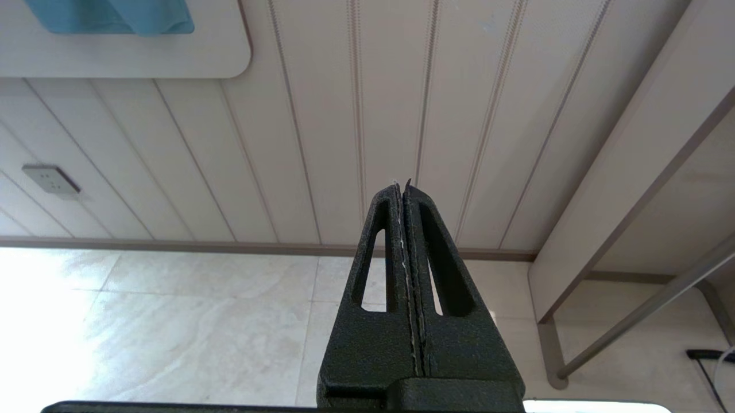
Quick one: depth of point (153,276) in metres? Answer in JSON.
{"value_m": 1.000}
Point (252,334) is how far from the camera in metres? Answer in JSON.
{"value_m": 0.889}
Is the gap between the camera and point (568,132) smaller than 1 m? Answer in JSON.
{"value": true}
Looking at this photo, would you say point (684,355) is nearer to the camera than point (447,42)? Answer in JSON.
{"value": false}
